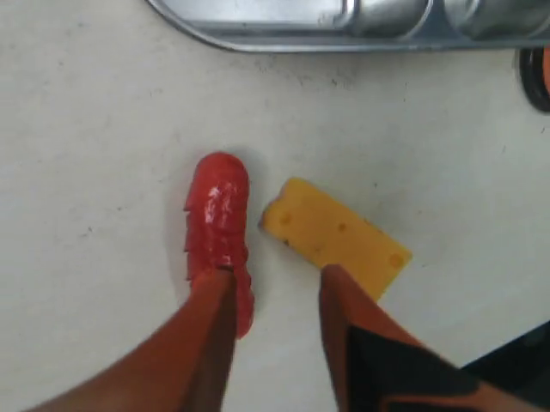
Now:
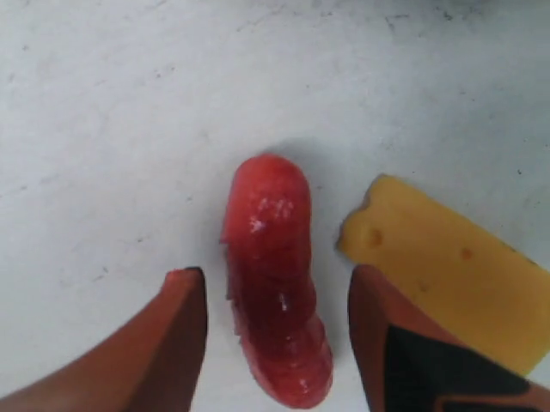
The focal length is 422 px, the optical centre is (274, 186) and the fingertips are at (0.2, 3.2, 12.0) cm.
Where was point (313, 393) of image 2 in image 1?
[241, 324]
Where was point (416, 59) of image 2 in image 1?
[316, 106]
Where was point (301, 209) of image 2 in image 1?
[243, 191]
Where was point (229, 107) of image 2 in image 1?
[195, 120]
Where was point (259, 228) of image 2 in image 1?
[215, 200]
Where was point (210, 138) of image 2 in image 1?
[179, 140]
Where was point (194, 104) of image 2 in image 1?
[171, 116]
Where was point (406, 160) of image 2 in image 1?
[308, 169]
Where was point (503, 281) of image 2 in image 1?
[363, 243]
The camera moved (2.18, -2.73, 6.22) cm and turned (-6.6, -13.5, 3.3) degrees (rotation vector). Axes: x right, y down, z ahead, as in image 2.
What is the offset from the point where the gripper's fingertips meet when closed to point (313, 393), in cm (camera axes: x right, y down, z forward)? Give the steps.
Match in image 1: (241, 324)
Lens distortion: small
With the camera's turn undone = (241, 324) rotated by (6.6, 13.5, -3.3) degrees = (347, 272)
Disparity in y = 272 - 393 = -121 px
Pixels from centre = 272 - 186 = 86 px
Depth = (focal length · move down - pixels from centre · move ahead) / disparity = (422 · (-2.73) - 86 · 6.22) / (-121) = (-1152.06 - 534.92) / (-121) = -1686.98 / (-121) = 13.9 cm
Right of the camera = (x - centre x) · depth / focal length = (313 - 274) · 13.9 / 422 = 1.3 cm
Down from the camera = (y - centre y) · depth / focal length = (393 - 186) · 13.9 / 422 = 6.8 cm
Offset = (right, down, depth) - fingertips = (1.3, 6.8, 13.9) - (0.2, 3.2, 12.0) = (1.1, 3.6, 1.9) cm
Would the fingertips close on that exact spot? no
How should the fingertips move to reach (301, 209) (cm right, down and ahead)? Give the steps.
Match in image 1: (243, 191)
Lens distortion: small
With the camera's turn undone = (243, 191) rotated by (6.6, 13.5, -3.3) degrees = (342, 141)
Disparity in y = 141 - 209 = -68 px
Pixels from centre = 141 - 186 = -45 px
Depth = (focal length · move down - pixels from centre · move ahead) / disparity = (422 · (-2.73) - (-45) · 6.22) / (-68) = (-1152.06 - (-279.9)) / (-68) = -872.16 / (-68) = 12.8 cm
Right of the camera = (x - centre x) · depth / focal length = (301 - 274) · 12.8 / 422 = 0.8 cm
Down from the camera = (y - centre y) · depth / focal length = (209 - 186) · 12.8 / 422 = 0.7 cm
Offset = (right, down, depth) - fingertips = (0.8, 0.7, 12.8) - (0.2, 3.2, 12.0) = (0.6, -2.5, 0.8) cm
Would the fingertips close on that exact spot? no
